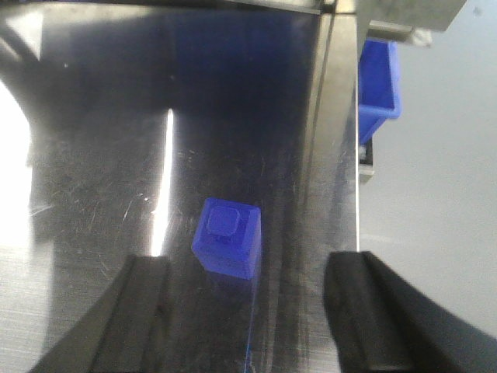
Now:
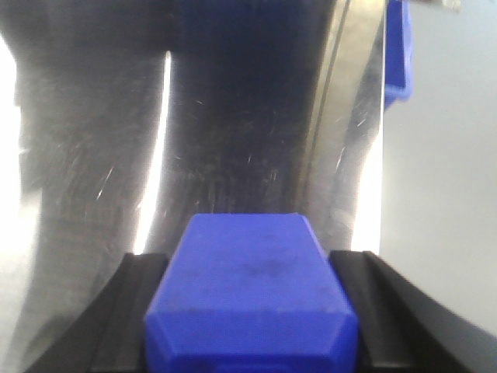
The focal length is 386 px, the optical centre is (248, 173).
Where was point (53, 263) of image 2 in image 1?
[78, 307]
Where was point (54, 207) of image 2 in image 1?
[76, 256]
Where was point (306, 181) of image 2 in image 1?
[293, 220]
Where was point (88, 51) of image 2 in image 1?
[98, 114]
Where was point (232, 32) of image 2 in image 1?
[223, 88]
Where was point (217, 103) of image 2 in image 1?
[212, 154]
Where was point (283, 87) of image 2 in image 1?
[269, 135]
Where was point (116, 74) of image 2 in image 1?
[124, 132]
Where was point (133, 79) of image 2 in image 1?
[138, 136]
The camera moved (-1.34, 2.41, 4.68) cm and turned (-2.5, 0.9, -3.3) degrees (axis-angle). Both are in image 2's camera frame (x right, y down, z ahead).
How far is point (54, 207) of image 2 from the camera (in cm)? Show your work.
Match in image 1: (76, 256)
Lens distortion: small
Without the rotation = (76, 256) rotated by (2.5, -0.9, 3.3) degrees = (66, 229)
Disparity in y = 229 - 207 = 22 px
Pixels from centre = 229 - 173 = 56 px
Depth = (focal length * move down - pixels from centre * move ahead) / disparity = (386 * 2.41 - 56 * 4.68) / 22 = (930.26 - 262.08) / 22 = 668.18 / 22 = 30.4 cm
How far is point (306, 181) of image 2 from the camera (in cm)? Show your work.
Match in image 1: (293, 220)
Lens distortion: small
Without the rotation = (293, 220) rotated by (2.5, -0.9, 3.3) degrees = (284, 205)
Disparity in y = 205 - 181 = 24 px
Pixels from centre = 205 - 173 = 32 px
Depth = (focal length * move down - pixels from centre * move ahead) / disparity = (386 * 2.41 - 32 * 4.68) / 24 = (930.26 - 149.76) / 24 = 780.5 / 24 = 32.5 cm
